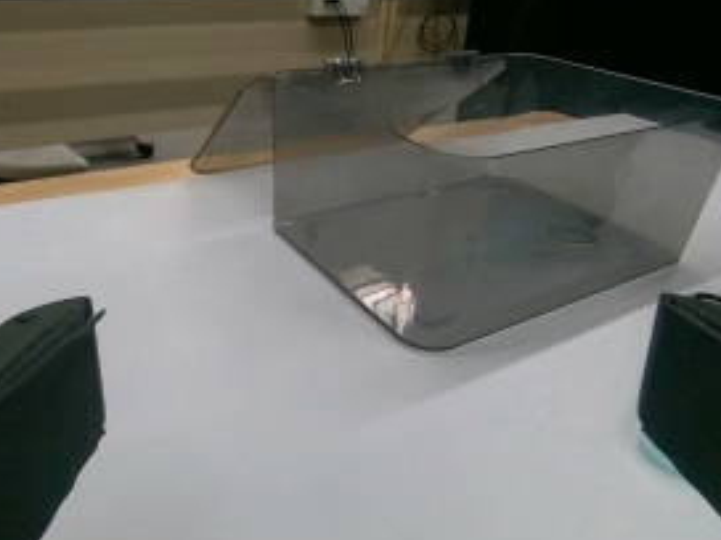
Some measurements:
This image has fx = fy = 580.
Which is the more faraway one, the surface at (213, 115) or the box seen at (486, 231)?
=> surface at (213, 115)
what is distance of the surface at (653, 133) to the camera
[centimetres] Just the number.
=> 28.8
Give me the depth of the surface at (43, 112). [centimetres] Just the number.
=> 126.0
